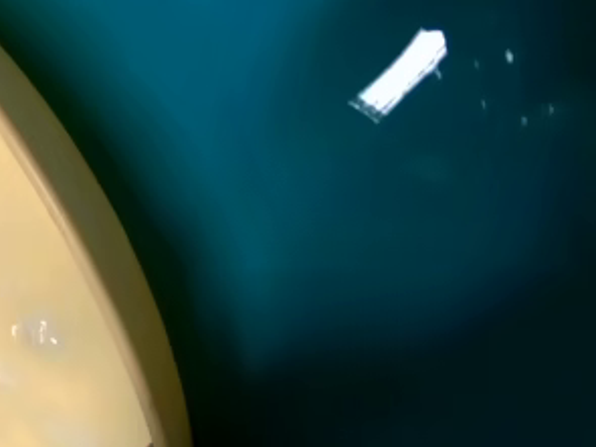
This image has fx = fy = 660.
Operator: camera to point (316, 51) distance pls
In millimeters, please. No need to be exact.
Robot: approx. 72 millimetres
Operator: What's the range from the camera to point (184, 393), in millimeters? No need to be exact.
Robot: approx. 87 millimetres
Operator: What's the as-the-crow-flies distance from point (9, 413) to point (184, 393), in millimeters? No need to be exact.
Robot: approx. 31 millimetres
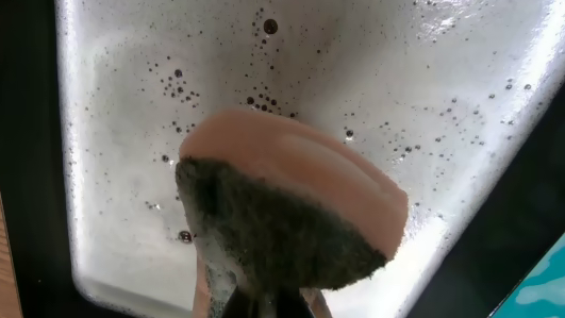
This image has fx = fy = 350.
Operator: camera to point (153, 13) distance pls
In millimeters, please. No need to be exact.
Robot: approx. 122 millimetres
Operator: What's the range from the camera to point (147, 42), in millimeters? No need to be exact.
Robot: approx. 127 millimetres
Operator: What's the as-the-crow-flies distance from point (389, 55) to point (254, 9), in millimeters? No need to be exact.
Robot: approx. 48 millimetres
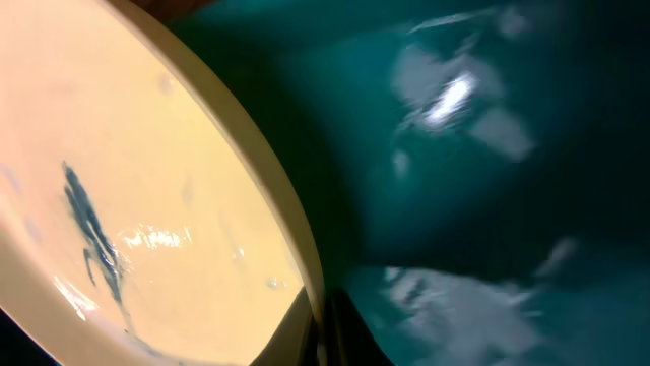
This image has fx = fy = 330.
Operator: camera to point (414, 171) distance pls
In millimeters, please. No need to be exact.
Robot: approx. 88 millimetres
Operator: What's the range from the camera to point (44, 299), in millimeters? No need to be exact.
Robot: approx. 156 millimetres
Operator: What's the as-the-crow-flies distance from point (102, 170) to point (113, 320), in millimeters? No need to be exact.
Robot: approx. 85 millimetres
